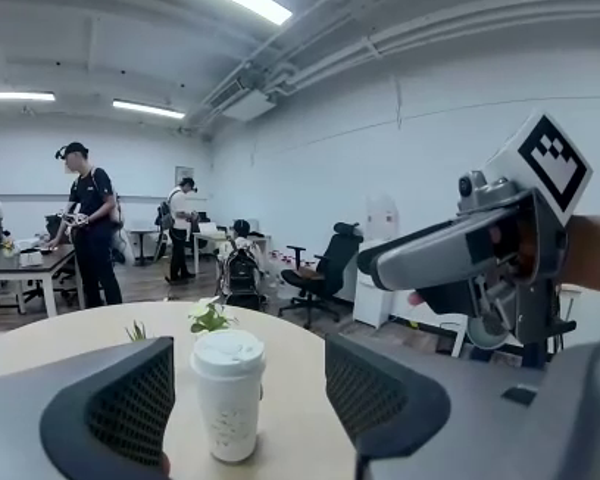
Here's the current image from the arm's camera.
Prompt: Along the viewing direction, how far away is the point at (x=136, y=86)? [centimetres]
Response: About 248.7 centimetres from the camera.

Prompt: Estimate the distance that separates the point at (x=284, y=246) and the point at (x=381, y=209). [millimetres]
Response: The distance is about 1514 millimetres.

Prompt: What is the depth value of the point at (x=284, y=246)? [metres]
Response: The point at (x=284, y=246) sits about 3.270 metres away.

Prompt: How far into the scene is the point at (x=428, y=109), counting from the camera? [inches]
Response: About 77.2 inches.

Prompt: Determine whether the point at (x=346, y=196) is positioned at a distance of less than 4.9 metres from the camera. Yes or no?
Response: yes

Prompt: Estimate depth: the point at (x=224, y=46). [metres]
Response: Estimated at 2.060 metres.

